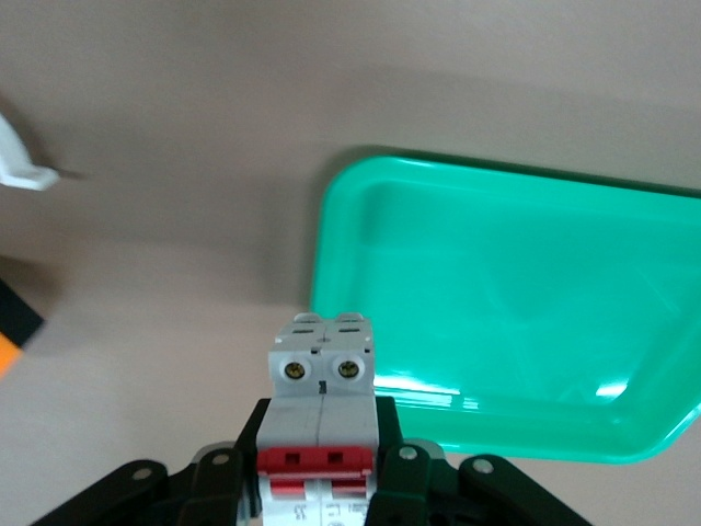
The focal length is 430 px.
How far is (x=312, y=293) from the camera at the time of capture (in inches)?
11.74

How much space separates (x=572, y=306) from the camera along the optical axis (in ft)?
1.040

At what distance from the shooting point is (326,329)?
167 millimetres

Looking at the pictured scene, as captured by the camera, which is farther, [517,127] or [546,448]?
[546,448]

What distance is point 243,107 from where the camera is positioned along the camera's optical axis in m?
0.242

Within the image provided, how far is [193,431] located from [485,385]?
0.283 metres

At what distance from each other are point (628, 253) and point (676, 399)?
0.153 metres

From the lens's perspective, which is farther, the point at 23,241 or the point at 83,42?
the point at 23,241

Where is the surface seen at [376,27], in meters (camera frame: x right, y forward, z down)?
(0.012, 0.218, -0.123)

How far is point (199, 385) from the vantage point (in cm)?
37.7

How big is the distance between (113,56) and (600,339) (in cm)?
38.5

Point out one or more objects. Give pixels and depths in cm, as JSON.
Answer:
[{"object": "circuit breaker", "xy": [321, 412], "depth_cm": 14.0}]

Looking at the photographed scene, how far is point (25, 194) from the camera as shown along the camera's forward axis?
0.275m

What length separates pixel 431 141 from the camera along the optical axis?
25.1cm

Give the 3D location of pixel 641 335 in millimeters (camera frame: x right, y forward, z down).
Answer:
(228, 333, 56)

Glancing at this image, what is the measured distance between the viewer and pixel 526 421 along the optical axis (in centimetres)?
38.5

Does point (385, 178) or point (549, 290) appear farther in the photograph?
point (549, 290)

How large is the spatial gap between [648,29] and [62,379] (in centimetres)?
49.6
